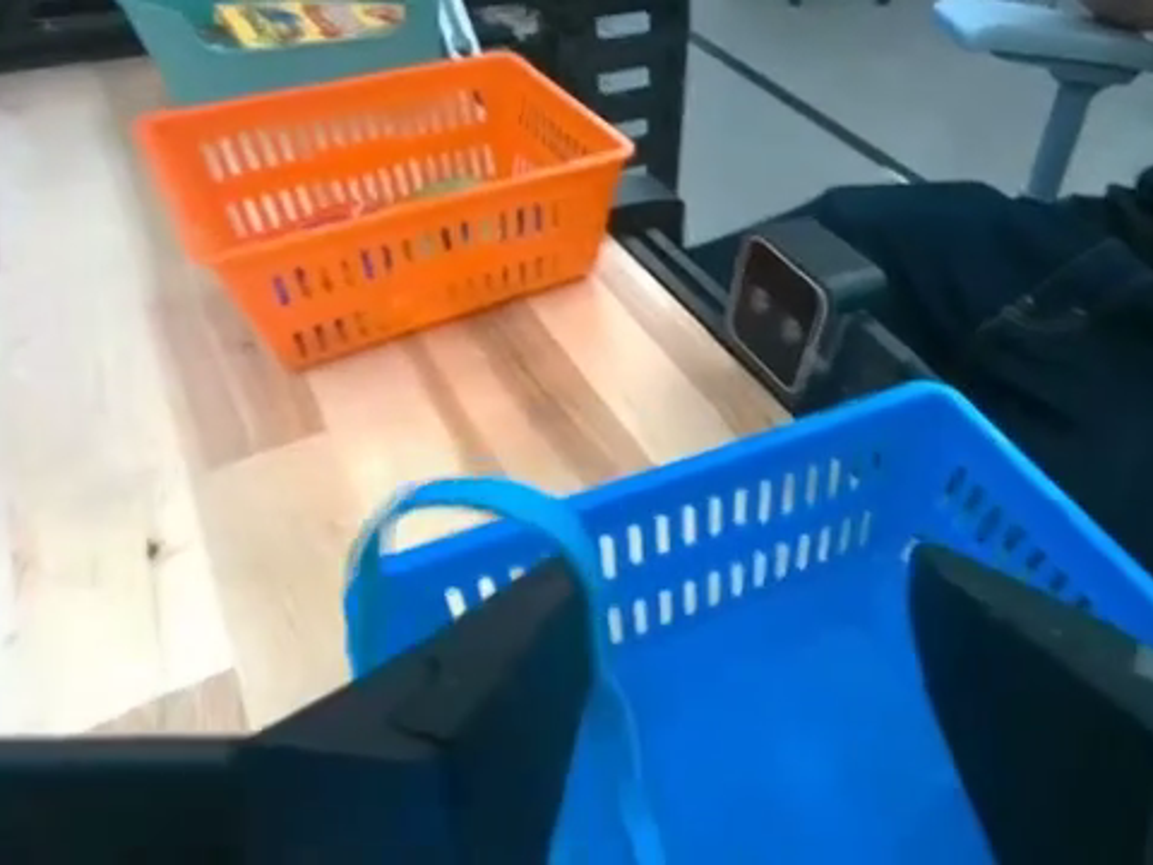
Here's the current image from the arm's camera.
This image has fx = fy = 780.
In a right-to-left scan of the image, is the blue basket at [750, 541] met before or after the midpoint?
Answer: before
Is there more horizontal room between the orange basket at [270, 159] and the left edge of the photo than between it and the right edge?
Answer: no
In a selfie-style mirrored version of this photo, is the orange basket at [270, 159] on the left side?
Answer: no
